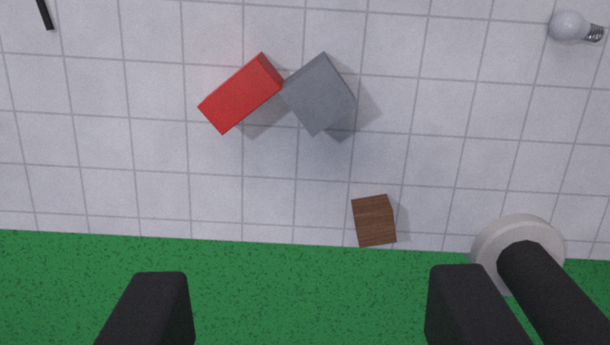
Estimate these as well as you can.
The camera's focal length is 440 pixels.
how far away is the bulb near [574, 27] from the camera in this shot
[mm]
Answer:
349 mm.
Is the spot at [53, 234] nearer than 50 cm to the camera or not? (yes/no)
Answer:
No.
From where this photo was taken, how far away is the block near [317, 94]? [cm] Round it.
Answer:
35 cm.
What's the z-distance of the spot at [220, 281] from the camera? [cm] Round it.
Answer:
138 cm.
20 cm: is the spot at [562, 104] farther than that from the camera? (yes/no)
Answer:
Yes.
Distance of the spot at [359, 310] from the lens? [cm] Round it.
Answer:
142 cm.
